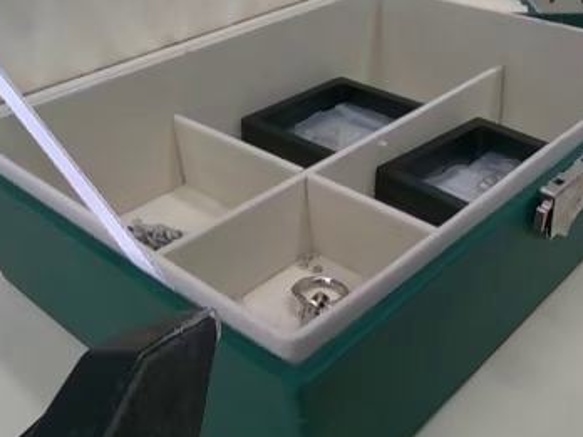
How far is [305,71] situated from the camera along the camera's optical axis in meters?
0.331

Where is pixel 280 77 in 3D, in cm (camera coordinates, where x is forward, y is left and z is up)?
(32.3, 0.4, 6.6)

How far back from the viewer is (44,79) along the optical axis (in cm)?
28.0

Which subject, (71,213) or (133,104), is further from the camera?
(133,104)

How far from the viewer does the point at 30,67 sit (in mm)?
277

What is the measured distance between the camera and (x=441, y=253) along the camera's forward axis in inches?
6.30

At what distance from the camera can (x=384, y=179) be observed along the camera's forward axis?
261mm

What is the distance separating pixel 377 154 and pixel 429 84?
3.39 inches

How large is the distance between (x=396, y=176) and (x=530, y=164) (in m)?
0.079

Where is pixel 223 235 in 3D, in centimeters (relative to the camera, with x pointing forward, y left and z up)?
(22.3, 2.2, -0.6)

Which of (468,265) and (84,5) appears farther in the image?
(84,5)

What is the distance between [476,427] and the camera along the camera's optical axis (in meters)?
0.184

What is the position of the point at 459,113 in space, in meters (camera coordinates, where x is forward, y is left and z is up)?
(0.292, -0.075, 0.047)

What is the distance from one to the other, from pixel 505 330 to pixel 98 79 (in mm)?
179

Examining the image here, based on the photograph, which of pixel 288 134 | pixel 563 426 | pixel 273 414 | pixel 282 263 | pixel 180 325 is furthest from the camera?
pixel 288 134

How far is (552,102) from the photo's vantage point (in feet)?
0.931

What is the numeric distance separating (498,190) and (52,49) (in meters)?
0.192

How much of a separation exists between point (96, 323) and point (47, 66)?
4.71 inches

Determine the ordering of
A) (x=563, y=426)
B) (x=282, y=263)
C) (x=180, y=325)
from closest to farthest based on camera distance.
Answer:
1. (x=180, y=325)
2. (x=563, y=426)
3. (x=282, y=263)

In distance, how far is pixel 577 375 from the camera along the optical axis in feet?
0.642

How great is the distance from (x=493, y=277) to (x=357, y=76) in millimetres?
194

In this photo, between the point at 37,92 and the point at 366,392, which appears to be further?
the point at 37,92

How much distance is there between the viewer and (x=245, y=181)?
274mm
